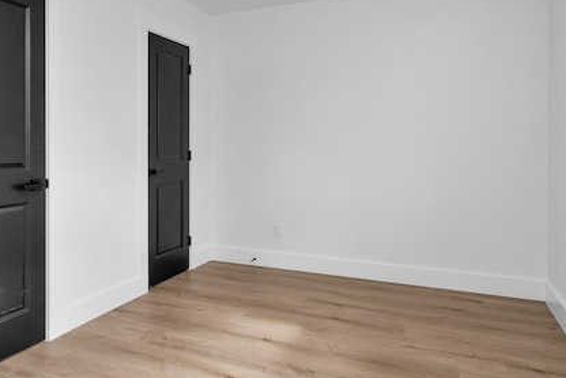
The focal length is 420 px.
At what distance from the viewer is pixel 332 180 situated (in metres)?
4.10

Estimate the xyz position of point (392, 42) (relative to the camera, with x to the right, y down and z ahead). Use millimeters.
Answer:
(982, -1324, 3777)

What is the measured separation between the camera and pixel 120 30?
3.13 metres

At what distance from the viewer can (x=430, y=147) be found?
3740mm

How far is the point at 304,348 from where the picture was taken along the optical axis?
8.67 ft

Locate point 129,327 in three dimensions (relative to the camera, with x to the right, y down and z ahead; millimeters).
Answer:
(-1047, 935, 2889)

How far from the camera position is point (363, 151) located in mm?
3957

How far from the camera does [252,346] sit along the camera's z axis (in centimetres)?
266

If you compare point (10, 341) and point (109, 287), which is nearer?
point (10, 341)

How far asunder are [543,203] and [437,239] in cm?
85

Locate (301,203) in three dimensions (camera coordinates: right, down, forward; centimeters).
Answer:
(18, 13, 425)

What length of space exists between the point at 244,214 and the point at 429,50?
93.9 inches

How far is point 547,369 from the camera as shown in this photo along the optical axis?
2.43m

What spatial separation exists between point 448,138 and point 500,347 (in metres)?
1.72

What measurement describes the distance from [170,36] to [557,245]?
3537 mm

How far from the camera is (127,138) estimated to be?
3.27 meters

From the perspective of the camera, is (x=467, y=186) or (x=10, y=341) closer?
(x=10, y=341)

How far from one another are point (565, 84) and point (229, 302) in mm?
2865

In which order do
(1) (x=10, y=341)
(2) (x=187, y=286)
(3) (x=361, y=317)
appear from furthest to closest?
1. (2) (x=187, y=286)
2. (3) (x=361, y=317)
3. (1) (x=10, y=341)

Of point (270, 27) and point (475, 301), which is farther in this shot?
point (270, 27)

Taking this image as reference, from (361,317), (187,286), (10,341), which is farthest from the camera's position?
(187,286)

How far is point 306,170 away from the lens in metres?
4.20

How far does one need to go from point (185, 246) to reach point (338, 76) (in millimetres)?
2230
